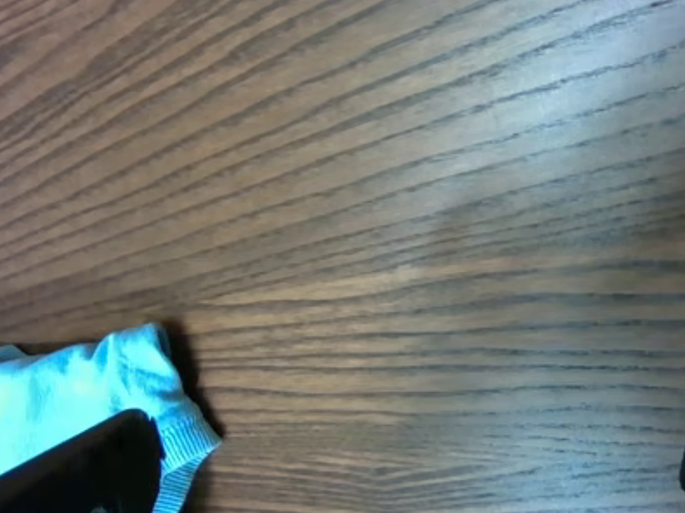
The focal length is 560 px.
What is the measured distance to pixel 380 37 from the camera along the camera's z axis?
0.174 metres

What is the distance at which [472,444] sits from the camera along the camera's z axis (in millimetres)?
191

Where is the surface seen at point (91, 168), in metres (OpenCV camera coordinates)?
(-0.101, -0.036, 0.243)

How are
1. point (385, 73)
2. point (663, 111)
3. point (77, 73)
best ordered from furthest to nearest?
1. point (77, 73)
2. point (385, 73)
3. point (663, 111)

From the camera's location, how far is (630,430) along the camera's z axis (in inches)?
6.47

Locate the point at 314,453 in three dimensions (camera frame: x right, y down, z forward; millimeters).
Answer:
(-10, 76, 223)

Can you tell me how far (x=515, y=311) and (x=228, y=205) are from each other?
11.1 cm

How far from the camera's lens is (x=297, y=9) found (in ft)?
0.606

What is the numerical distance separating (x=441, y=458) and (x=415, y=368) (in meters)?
0.034

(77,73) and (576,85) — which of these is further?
(77,73)

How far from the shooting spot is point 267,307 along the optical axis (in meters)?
0.218

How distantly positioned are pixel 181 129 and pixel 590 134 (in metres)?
0.146

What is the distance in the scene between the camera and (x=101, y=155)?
0.239m

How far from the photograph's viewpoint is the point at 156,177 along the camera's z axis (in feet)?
0.749

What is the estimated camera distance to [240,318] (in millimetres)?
225

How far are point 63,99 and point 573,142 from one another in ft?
0.660

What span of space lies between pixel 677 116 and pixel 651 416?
0.293 ft

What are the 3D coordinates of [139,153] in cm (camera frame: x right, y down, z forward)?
(-7.7, -4.0, 22.9)

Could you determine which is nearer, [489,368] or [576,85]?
[576,85]

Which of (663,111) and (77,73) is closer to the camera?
(663,111)

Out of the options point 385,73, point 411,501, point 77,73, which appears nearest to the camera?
point 385,73

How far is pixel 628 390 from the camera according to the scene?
0.162 metres

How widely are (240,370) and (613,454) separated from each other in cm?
14.0
